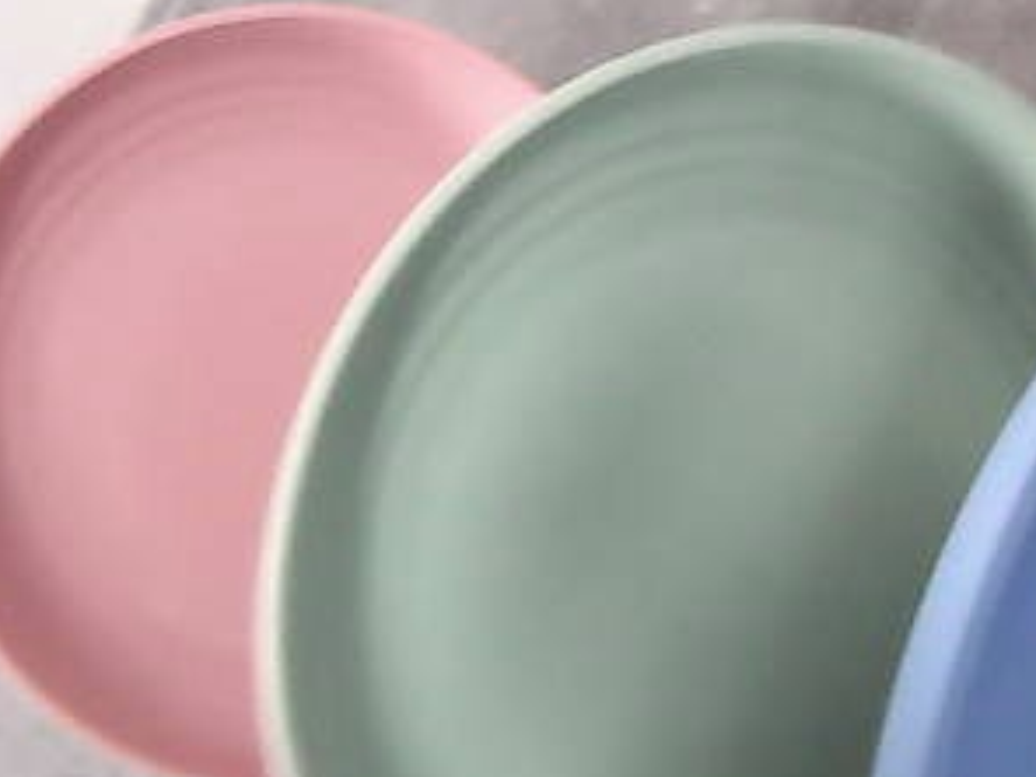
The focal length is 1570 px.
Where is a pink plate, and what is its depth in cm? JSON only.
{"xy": [169, 369], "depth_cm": 40.6}
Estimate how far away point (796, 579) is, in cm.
30.8
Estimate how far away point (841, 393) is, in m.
0.305
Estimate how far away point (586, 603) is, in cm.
28.5
